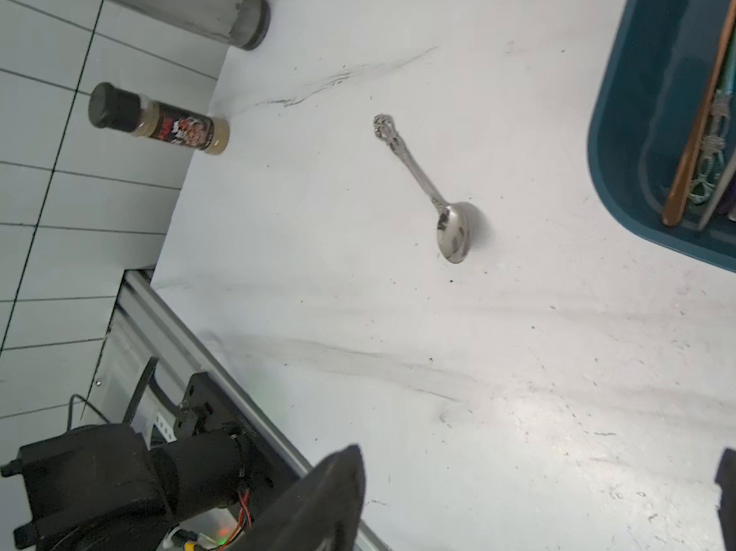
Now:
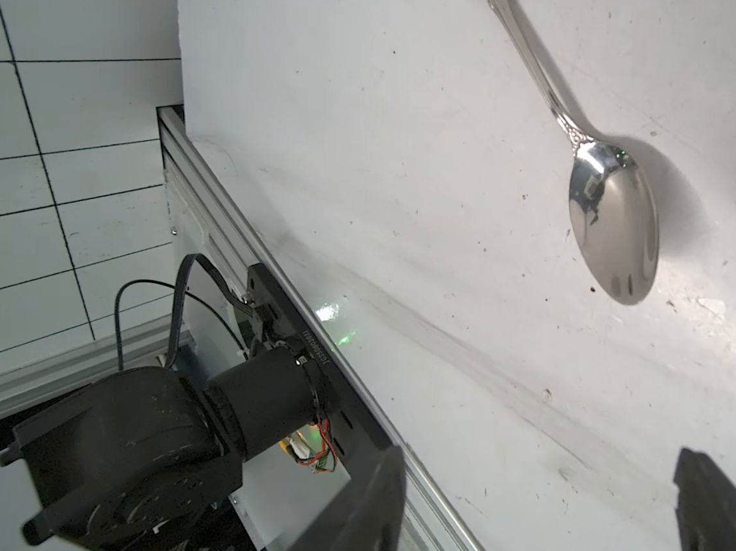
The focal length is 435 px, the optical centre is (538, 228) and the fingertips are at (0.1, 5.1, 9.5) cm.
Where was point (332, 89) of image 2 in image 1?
[301, 218]
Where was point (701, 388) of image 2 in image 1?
[504, 310]
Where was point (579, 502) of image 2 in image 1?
[453, 435]
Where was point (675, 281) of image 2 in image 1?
[484, 260]
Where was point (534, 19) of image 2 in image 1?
[420, 163]
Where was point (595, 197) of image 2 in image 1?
[445, 222]
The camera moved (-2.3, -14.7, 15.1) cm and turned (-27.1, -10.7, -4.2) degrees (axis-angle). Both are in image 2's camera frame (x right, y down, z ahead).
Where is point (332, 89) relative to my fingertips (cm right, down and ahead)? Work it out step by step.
Same point in image 1: (301, 218)
Lens distortion: small, but non-square pixels can throw off triangulation
Depth by eye ≈ 24.9 cm
Right of the camera ≈ -11.8 cm
Down from the camera ≈ -7.4 cm
Offset = (right, down, depth) - fingertips = (-11.8, -7.4, 24.9) - (0.1, 5.1, 9.5) = (-11.9, -12.5, 15.4) cm
Between the fingers? no
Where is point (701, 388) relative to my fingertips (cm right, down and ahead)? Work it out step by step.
Same point in image 1: (504, 310)
Lens distortion: small
With the camera's turn undone = (504, 310) rotated by (27.1, 10.7, 4.2) degrees = (589, 100)
Disparity in y = 100 - 388 = -288 px
Pixels from centre = 100 - 228 = -128 px
Depth = (focal length · move down - pixels from centre · move ahead) / disparity = (435 · (-14.7) - (-128) · 15.1) / (-288) = (-6394.5 - (-1932.8)) / (-288) = -4461.7 / (-288) = 15.5 cm
Right of the camera ≈ 5.8 cm
Down from the camera ≈ 5.3 cm
Offset = (right, down, depth) - fingertips = (5.8, 5.3, 15.5) - (0.1, 5.1, 9.5) = (5.7, 0.2, 6.0) cm
Between the fingers? no
